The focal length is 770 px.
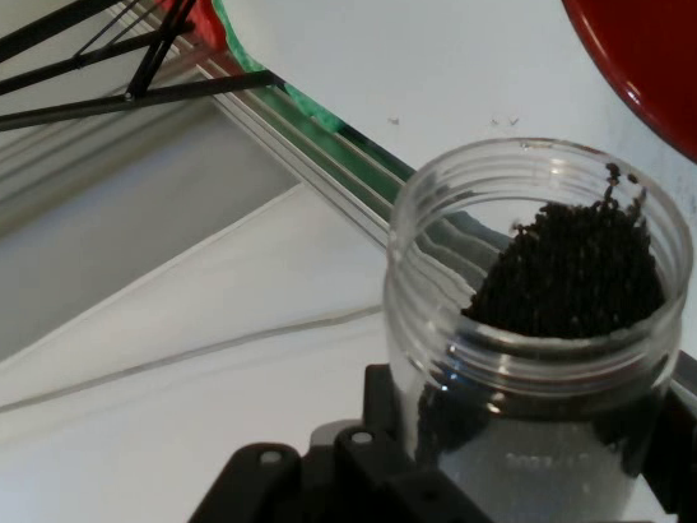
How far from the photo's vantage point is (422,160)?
0.562m

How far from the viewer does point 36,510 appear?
27.47 inches

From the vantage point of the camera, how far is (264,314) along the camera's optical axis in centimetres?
79.8

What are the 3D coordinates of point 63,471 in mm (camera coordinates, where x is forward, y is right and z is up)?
(722, -263, -194)

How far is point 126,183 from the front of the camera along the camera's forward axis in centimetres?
103.0

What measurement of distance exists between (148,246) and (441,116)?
0.521m

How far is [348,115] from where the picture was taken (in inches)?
25.03

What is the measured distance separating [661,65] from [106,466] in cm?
61.9

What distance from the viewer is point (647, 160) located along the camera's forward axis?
36.1 cm

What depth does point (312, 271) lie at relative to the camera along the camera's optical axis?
2.698 feet

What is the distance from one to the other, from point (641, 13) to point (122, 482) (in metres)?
0.604

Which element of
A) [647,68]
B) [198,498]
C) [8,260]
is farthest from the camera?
[8,260]

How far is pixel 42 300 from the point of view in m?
0.898

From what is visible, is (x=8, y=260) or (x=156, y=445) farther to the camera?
(x=8, y=260)

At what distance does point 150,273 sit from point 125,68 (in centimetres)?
48.7

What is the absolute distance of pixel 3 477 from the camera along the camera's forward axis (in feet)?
2.402

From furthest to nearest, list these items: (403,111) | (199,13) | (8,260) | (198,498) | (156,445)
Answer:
(199,13) → (8,260) → (156,445) → (198,498) → (403,111)

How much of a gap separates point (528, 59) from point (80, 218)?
743 mm

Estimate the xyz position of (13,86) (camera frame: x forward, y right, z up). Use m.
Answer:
(0.915, -0.389, 0.204)

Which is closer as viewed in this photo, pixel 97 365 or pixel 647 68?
pixel 647 68

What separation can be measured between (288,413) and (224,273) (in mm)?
214

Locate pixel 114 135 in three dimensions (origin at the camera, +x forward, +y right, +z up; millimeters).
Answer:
(1057, -317, 170)

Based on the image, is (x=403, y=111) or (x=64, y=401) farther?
(x=64, y=401)
